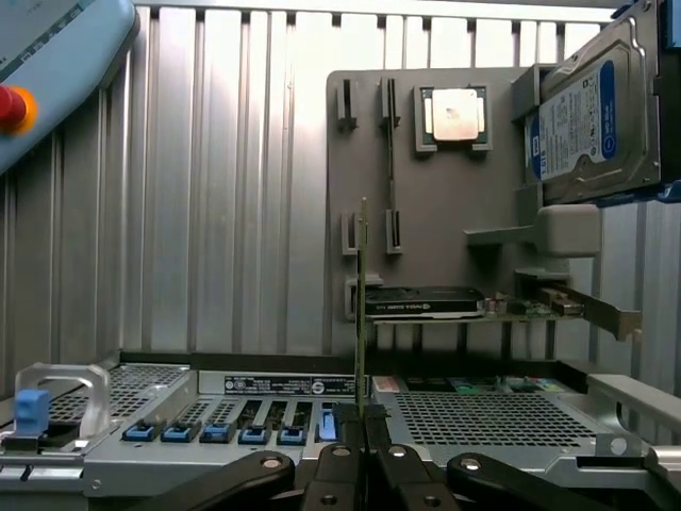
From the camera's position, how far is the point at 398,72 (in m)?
0.362

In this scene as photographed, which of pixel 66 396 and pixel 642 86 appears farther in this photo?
pixel 66 396

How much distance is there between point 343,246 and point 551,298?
164 millimetres

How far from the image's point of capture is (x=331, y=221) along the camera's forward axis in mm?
362

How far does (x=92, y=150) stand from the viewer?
36.2 cm

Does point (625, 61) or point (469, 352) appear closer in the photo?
point (625, 61)

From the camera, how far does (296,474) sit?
104mm

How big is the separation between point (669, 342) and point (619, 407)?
0.136 meters

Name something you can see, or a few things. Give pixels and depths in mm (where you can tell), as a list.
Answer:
- holder (426, 213): 361 mm
- ram (363, 298)
- case (479, 421): 259 mm

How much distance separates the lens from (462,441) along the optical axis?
23.0cm

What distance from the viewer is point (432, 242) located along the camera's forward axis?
0.361 metres

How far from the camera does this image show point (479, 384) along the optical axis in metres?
0.333

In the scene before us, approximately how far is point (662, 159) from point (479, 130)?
0.154 metres

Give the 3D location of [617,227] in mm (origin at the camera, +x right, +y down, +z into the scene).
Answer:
(251, -30, 375)

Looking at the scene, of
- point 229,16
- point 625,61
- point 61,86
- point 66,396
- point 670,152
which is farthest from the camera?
point 229,16

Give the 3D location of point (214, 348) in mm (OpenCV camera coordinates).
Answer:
(-109, 77, 365)

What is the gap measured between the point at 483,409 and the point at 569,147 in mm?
191

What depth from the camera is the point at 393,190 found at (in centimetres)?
35.4
